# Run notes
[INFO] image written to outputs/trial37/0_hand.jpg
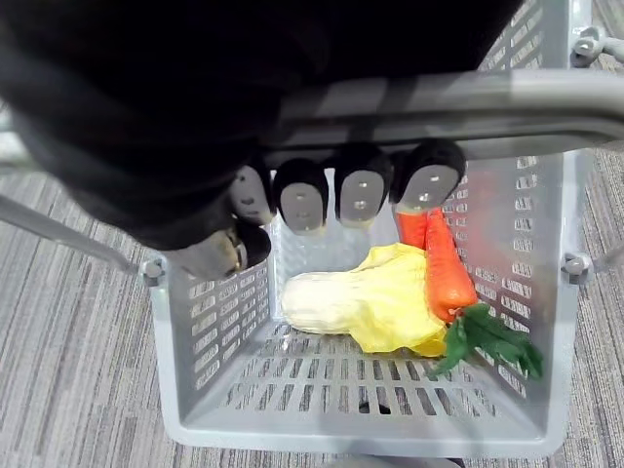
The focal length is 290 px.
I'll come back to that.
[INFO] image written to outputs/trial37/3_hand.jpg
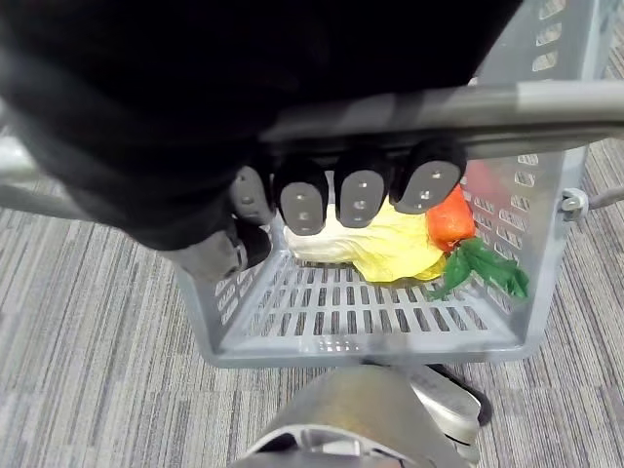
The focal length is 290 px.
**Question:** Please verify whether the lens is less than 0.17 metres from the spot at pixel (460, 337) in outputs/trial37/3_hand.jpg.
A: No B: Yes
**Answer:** A: No

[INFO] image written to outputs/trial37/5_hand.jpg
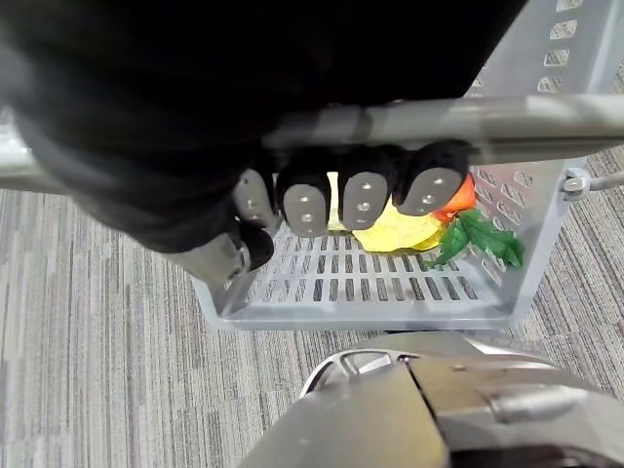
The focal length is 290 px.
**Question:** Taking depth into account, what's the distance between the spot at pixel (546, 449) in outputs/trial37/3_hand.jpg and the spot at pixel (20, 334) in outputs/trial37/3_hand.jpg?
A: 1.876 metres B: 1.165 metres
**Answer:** B: 1.165 metres

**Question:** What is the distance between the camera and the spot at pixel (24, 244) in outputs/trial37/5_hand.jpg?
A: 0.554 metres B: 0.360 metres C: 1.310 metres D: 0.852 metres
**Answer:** D: 0.852 metres

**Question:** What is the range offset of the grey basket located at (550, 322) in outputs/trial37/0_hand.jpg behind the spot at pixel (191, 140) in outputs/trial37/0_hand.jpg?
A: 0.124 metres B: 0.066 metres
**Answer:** A: 0.124 metres

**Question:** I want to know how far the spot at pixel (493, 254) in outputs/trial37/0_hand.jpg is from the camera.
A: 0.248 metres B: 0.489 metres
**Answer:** A: 0.248 metres

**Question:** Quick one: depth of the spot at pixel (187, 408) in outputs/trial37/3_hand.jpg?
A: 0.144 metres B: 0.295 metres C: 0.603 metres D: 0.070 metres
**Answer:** C: 0.603 metres

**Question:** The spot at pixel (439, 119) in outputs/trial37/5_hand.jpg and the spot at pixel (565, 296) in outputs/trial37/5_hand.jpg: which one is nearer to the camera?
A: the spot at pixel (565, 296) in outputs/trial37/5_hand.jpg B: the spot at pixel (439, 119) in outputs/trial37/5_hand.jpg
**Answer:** B: the spot at pixel (439, 119) in outputs/trial37/5_hand.jpg

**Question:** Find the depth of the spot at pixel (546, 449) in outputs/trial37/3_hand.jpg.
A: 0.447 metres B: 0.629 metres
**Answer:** A: 0.447 metres

